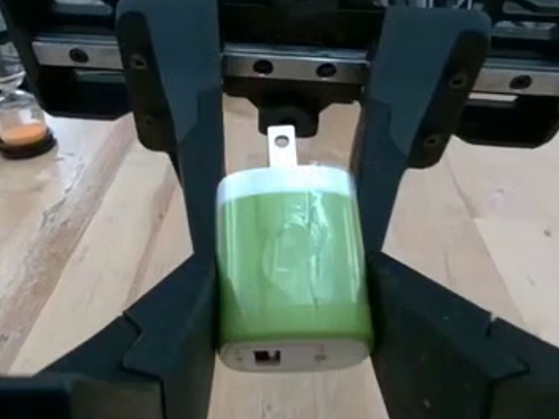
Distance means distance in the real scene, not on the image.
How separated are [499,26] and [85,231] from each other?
0.26 meters

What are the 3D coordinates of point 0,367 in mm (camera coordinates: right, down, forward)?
(-128, 73, 231)

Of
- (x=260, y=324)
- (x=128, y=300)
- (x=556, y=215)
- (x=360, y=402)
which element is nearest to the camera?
(x=260, y=324)

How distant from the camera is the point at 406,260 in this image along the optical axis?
29.4 centimetres

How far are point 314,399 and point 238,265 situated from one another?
14.1 centimetres

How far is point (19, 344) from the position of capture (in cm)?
24.2

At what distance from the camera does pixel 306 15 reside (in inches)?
6.10

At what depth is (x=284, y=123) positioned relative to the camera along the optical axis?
18.0 centimetres

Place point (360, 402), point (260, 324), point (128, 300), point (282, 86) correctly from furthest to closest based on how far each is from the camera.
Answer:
point (128, 300)
point (360, 402)
point (282, 86)
point (260, 324)

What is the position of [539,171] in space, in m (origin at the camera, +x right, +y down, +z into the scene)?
(0.178, -0.027, 0.371)

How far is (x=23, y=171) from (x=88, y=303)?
174 millimetres

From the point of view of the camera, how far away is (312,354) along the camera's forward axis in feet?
0.32

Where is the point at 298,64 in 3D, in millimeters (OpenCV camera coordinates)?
(6, -44, 157)

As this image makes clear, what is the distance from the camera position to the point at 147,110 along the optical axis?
155mm

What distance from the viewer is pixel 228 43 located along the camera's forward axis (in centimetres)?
15.9

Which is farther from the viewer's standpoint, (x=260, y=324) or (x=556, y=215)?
(x=556, y=215)

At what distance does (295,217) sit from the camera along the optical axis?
0.10 meters

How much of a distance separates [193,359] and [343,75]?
110mm

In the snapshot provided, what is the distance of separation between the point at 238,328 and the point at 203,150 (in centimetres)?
5.5

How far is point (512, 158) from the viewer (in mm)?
387

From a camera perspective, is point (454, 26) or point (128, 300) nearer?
point (454, 26)

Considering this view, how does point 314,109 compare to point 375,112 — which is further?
point 314,109

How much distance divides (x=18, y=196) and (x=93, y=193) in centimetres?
5.4
